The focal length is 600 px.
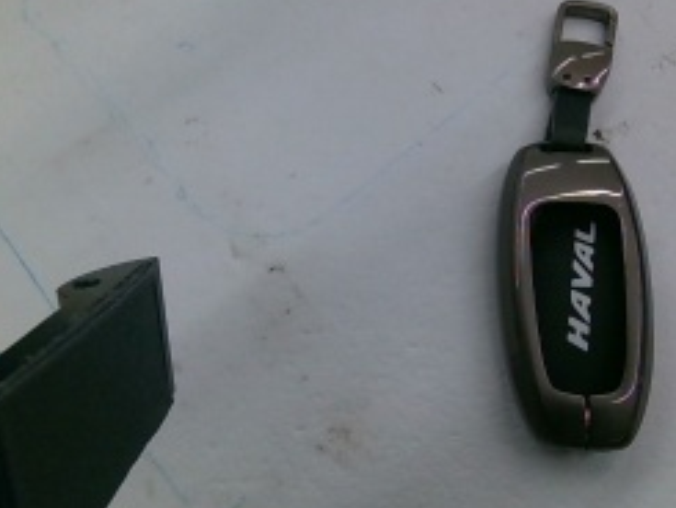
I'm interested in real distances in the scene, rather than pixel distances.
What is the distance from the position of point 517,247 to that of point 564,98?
61 millimetres

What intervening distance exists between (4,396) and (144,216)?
148 millimetres

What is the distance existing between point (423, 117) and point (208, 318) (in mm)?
98

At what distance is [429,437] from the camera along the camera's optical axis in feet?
0.537

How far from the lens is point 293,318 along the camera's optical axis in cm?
18.3

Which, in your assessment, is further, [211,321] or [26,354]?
[211,321]

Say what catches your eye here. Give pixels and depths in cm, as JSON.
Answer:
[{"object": "key fob", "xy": [578, 307], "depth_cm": 15.6}]

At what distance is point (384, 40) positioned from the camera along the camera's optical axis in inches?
8.66

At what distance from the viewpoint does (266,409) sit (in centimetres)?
17.3

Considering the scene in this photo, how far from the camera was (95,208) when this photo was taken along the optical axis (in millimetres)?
208

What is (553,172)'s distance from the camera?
0.171 meters

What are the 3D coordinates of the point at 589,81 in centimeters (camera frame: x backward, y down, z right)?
(-19.1, -5.7, 8.3)

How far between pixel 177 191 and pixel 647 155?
0.511ft

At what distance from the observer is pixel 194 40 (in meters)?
0.232

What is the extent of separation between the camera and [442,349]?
0.566 feet

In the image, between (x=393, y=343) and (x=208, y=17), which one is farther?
(x=208, y=17)

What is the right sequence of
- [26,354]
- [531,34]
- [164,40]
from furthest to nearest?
1. [164,40]
2. [531,34]
3. [26,354]

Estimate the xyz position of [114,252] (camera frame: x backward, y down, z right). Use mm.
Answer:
(-200, 0, -72)
